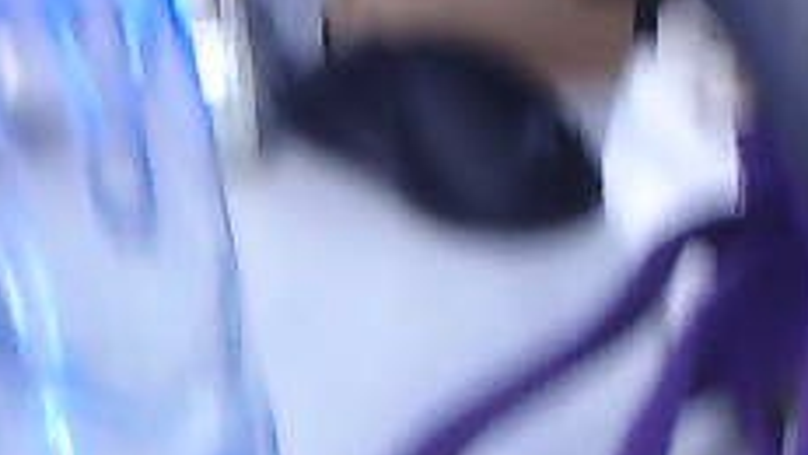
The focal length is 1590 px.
Input: narrower than 10 centimeters, the black mouse? Return a boolean.
Output: true
Input: How far from the camera would you say the bottle located at <1, 43> is?
Output: Roughly 21.9 centimeters.
Input: Find the distance between the bottle located at <1, 43> and the black mouse located at <473, 145>.
Output: ~25.8 centimeters
